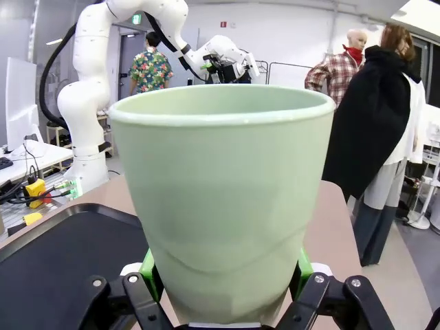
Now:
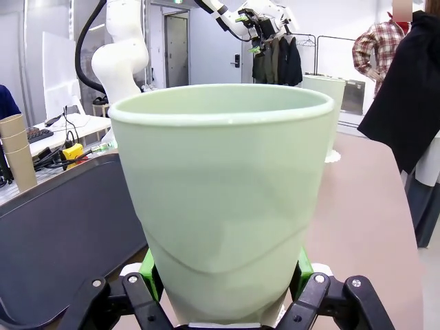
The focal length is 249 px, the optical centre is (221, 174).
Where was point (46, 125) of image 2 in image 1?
[4, 152]
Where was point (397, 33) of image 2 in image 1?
[350, 65]
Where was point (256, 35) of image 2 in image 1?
[218, 81]
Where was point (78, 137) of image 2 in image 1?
[38, 169]
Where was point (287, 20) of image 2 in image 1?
[248, 66]
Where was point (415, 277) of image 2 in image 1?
hidden
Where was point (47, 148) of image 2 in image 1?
[9, 181]
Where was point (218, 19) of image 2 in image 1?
[180, 58]
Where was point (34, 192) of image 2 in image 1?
[14, 244]
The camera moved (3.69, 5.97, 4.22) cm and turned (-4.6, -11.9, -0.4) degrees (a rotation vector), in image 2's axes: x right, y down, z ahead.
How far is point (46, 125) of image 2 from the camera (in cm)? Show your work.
In image 1: (4, 152)
Lens distortion: too large to triangulate
Estimated depth ≈ 110.6 cm
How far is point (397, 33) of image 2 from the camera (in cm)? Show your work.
In image 1: (350, 65)
Lens distortion: too large to triangulate
Estimated depth ≈ 122.1 cm
